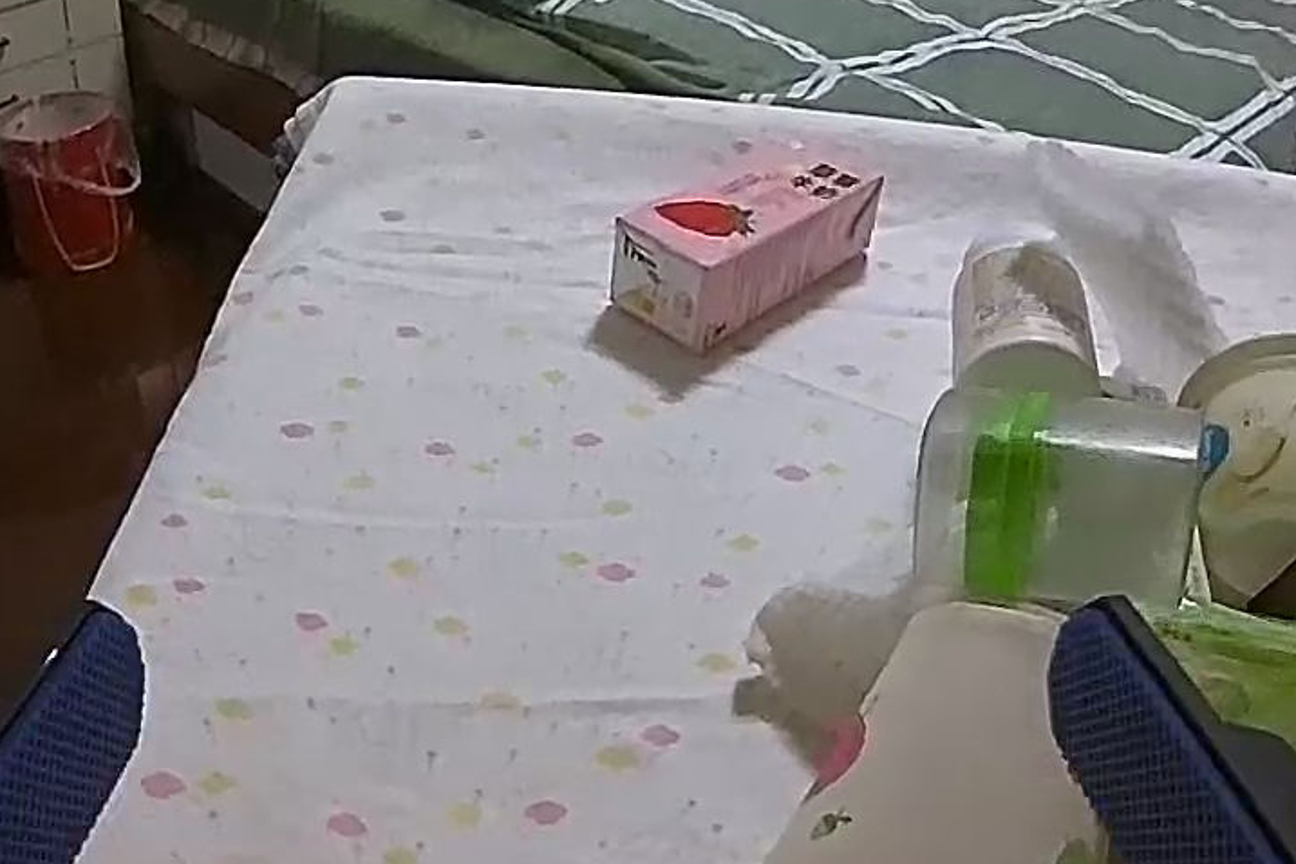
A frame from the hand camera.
Operator: With the pink carton at column 704, row 257 in the right hand and the red bucket at column 62, row 152 in the left, each pinched across its width, which hand has the smaller gap between its fingers, left arm or right arm?
Robot: Right arm.
Operator: If you stood beside the camera facing the same way as the lens, which side is the red bucket at column 62, row 152 on, left or right?
Robot: Left.
